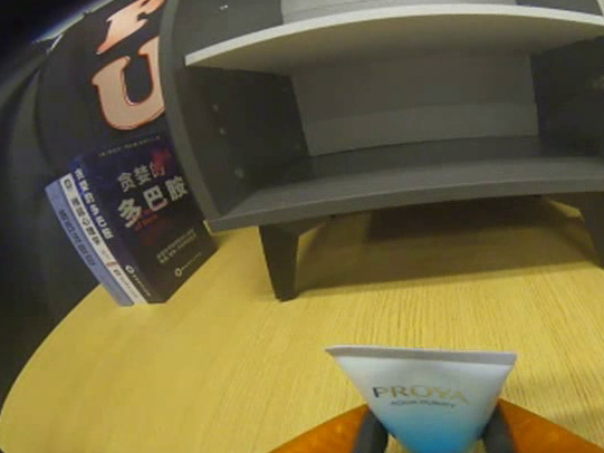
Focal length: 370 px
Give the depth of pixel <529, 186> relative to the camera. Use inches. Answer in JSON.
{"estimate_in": 7.7}
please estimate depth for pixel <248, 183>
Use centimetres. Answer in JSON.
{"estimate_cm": 31.2}
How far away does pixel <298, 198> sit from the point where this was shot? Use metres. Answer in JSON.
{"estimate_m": 0.258}
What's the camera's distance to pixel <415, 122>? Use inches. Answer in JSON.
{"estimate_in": 15.2}
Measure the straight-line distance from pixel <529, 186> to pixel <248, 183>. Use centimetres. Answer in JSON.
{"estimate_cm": 21.9}
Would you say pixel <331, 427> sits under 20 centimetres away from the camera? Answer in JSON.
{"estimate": true}
